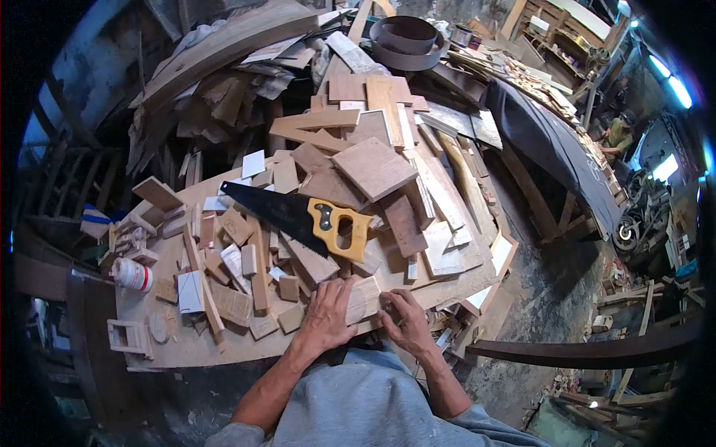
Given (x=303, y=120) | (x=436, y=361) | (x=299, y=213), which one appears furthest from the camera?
(x=303, y=120)

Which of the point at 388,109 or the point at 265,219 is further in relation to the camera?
the point at 388,109

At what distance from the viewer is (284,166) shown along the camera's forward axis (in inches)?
21.68

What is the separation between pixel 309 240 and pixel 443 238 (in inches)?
12.07

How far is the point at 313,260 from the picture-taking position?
446 mm

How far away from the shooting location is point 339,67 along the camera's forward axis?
756 millimetres

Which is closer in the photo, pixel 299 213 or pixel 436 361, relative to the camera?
pixel 436 361

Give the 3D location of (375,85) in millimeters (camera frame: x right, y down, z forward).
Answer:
(42, -498, 669)

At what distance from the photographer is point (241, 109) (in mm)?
706

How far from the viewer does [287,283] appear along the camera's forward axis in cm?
44.7

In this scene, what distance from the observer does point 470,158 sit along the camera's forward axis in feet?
5.52

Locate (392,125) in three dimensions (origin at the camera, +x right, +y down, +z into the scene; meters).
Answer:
(0.087, -0.314, 0.628)

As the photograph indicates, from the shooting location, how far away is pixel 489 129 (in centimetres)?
104.2

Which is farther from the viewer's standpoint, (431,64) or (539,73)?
(539,73)

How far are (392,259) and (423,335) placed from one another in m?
0.18

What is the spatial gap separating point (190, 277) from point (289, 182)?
0.33 metres

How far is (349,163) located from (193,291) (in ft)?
1.50

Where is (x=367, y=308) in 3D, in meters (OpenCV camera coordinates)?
(0.007, 0.157, 0.444)

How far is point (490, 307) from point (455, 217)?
1.08 m

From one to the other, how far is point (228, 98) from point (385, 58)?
0.76 m

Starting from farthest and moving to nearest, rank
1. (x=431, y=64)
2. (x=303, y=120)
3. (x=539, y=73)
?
(x=539, y=73)
(x=431, y=64)
(x=303, y=120)

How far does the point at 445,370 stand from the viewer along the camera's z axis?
35.8 centimetres

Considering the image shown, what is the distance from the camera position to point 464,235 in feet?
1.69
